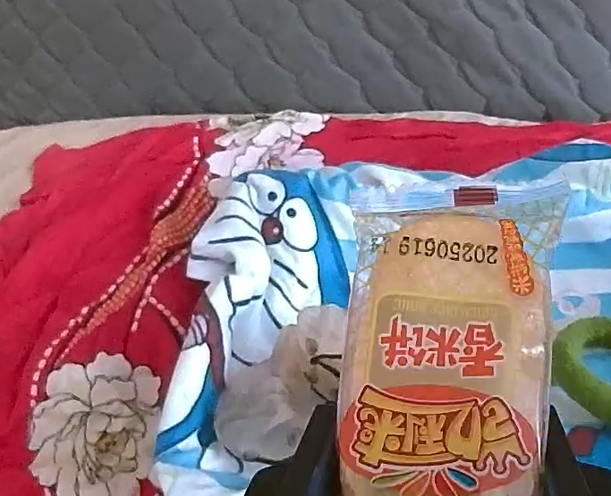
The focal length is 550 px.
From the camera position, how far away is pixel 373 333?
10.2 centimetres

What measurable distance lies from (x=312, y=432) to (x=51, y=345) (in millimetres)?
268

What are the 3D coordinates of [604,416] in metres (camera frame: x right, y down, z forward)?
(0.145, 0.085, 0.236)

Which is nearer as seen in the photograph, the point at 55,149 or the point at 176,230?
the point at 176,230

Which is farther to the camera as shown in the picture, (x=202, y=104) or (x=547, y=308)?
(x=202, y=104)

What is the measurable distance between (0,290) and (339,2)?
398mm

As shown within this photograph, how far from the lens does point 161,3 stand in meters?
0.524

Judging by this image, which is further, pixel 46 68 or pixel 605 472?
pixel 46 68

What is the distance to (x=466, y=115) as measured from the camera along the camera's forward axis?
54.4 cm

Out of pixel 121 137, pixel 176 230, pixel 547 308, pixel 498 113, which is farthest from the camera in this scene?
pixel 498 113

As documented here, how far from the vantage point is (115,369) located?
0.308 metres

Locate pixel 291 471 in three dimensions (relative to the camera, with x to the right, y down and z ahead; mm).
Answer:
(-4, 39, 92)

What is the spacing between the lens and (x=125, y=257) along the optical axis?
0.381m

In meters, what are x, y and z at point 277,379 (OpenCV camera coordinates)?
(-0.014, 0.062, 0.259)

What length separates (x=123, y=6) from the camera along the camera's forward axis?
52.8cm

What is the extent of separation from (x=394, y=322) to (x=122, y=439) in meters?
0.237

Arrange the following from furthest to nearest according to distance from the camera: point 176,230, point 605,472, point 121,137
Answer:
point 121,137
point 176,230
point 605,472

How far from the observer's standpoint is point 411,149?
1.497ft

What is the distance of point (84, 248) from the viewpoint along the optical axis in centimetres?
39.1

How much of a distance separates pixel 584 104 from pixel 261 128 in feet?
1.128

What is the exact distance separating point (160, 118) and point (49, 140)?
0.125 metres

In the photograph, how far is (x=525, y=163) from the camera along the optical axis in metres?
0.360

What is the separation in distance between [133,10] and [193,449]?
46.5 cm
